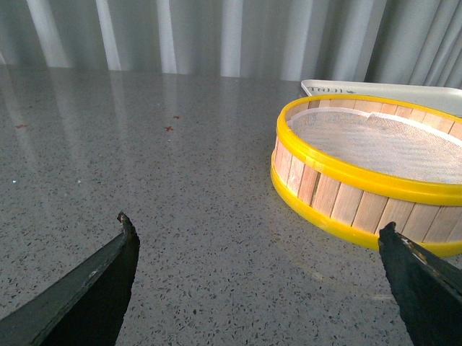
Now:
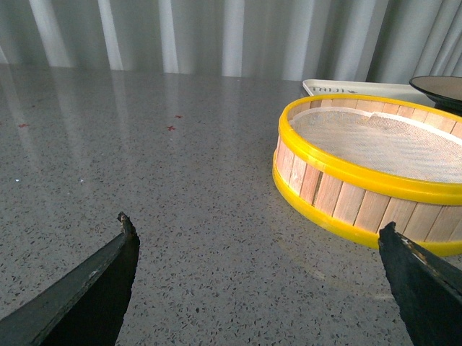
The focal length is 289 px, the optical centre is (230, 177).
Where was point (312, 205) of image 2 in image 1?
[310, 206]
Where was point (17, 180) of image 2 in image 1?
[14, 181]
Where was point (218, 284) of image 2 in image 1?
[215, 285]
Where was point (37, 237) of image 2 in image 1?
[33, 239]
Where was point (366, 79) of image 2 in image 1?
[364, 79]
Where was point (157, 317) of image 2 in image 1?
[154, 319]
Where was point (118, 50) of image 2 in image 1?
[116, 51]
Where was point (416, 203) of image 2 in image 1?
[414, 204]
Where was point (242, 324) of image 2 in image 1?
[239, 326]
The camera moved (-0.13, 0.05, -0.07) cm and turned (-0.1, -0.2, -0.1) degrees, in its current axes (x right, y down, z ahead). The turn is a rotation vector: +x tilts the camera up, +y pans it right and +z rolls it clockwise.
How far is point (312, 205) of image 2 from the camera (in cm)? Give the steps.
In image 1: (310, 206)
Lens distortion: small
Without the rotation = (310, 206) rotated by (0.1, 0.2, 0.1) degrees = (311, 206)
Shift in x = 311 - 312 = -1 px, too small to triangulate
Depth by eye ≈ 25.5 cm
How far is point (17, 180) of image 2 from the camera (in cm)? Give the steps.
In image 1: (14, 181)
Lens distortion: small
Without the rotation = (14, 181) rotated by (0.1, 0.2, 0.1) degrees = (16, 180)
Shift in x = 16 - 17 = -1 px, too small to triangulate
Depth by eye ≈ 29.2 cm
